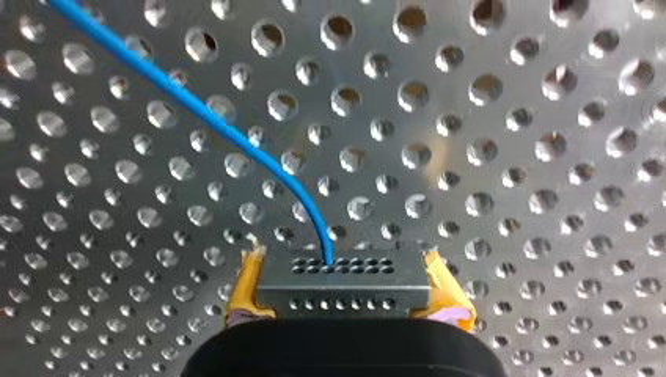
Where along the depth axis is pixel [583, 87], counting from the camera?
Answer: 13.4 cm or so.
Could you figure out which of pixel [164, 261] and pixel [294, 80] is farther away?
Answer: It would be pixel [164, 261].
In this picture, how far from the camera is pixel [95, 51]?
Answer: Its depth is about 14.4 cm.
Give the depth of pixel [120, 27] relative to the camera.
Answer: Estimated at 13.9 cm.
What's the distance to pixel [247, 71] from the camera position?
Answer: 14.2 cm.
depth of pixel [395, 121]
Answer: I'd say 14.6 cm.
